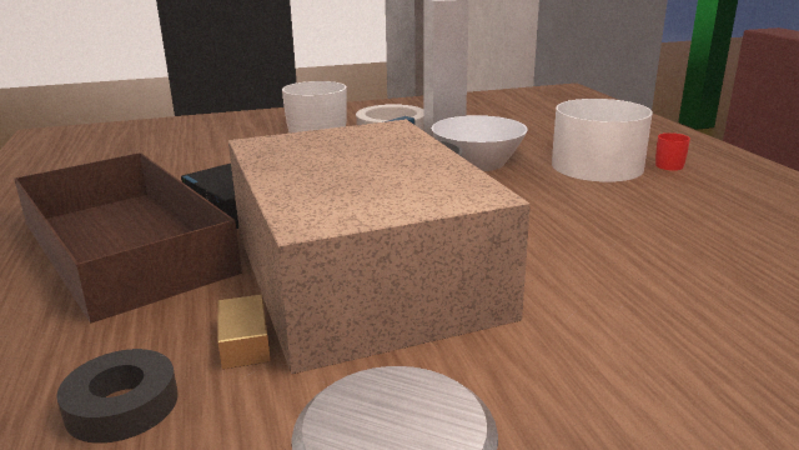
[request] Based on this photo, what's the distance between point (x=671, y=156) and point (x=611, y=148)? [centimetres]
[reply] ~9 cm
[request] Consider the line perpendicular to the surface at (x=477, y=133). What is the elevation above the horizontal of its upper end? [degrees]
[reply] ~31°
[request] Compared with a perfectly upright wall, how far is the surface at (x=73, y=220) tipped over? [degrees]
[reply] ~90°
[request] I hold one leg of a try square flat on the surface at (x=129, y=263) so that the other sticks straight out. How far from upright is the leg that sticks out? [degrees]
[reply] ~90°
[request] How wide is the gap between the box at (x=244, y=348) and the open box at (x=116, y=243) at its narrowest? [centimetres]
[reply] ~7 cm
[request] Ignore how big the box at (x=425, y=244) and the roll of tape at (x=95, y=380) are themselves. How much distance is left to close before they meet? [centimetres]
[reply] ~7 cm
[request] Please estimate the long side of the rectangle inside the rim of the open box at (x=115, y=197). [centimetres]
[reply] ~23 cm
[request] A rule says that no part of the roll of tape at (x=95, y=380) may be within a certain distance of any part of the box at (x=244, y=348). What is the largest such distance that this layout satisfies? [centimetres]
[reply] ~3 cm
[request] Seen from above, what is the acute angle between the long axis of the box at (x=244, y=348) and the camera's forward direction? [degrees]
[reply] ~14°
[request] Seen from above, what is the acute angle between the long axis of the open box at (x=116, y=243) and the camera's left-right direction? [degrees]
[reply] ~52°
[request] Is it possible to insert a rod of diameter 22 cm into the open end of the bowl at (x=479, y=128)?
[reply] No
